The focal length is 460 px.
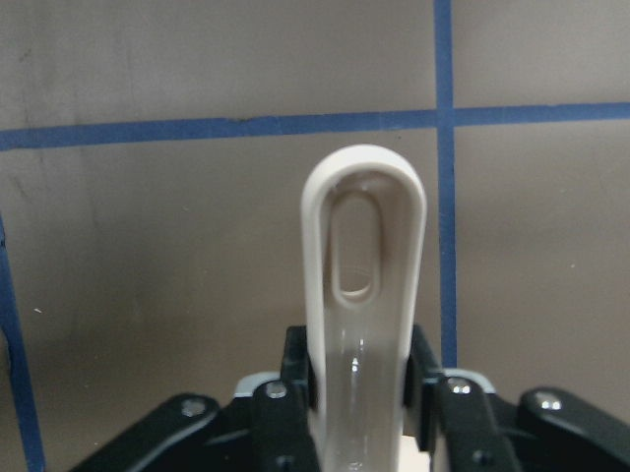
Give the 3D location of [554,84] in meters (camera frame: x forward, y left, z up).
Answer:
(0.259, -0.131, 0.085)

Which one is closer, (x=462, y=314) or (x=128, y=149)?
(x=128, y=149)

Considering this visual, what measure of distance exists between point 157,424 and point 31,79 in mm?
197

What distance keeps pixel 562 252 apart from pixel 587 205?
1.24 inches

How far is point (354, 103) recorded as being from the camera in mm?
244

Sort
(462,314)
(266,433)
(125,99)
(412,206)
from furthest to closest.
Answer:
(462,314)
(125,99)
(412,206)
(266,433)

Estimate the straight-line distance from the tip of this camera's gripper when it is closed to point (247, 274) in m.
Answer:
0.106

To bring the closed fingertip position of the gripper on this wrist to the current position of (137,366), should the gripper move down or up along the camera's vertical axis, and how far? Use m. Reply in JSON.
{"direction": "down", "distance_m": 0.033}

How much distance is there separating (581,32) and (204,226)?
0.770 ft

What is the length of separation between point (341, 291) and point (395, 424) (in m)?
0.047

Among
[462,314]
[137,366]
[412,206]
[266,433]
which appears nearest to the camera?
[266,433]

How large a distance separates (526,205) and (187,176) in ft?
0.628

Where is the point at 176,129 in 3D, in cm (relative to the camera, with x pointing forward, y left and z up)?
(23.2, 7.4, 5.3)

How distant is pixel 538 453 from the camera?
0.326 ft

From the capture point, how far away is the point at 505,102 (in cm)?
25.7

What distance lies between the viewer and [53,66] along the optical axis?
0.719 ft

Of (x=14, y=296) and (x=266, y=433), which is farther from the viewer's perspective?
(x=14, y=296)

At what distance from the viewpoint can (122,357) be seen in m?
0.247

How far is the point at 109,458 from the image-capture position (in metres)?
0.085

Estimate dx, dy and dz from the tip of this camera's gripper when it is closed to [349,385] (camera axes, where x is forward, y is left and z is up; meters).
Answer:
(-0.005, 0.002, -0.012)

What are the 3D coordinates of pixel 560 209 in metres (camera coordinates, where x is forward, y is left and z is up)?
(0.273, -0.141, 0.015)

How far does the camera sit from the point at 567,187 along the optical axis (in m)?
0.271

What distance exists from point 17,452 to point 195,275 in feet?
0.448

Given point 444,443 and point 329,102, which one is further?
point 329,102

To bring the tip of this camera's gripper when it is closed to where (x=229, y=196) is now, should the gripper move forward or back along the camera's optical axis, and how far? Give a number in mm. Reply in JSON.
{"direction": "forward", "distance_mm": 82}

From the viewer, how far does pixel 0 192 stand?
0.736ft

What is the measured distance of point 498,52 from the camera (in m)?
0.251
